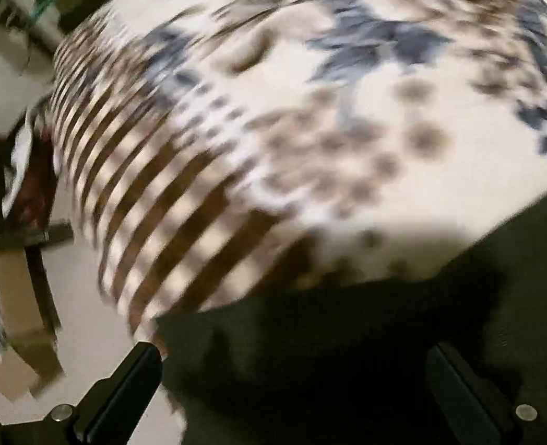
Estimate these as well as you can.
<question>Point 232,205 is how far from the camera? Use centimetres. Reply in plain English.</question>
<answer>Close to 19.6cm.</answer>
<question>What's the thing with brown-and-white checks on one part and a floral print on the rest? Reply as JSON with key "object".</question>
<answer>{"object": "patterned fabric"}</answer>
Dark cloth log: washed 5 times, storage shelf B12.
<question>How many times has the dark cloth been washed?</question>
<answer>The dark cloth has been washed 5 times.</answer>
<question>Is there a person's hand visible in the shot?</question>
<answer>No, there's no hand in view.</answer>
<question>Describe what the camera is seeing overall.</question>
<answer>A cream fabric with a floral print and a brown checked section fills most of the view, with a dark plain cloth in front of it. Two black gripper fingers show at the bottom corners. The left edge shows a pale floor and some blurry background items, including tan and dark ones.</answer>
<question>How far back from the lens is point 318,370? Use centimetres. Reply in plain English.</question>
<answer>Around 14.7cm.</answer>
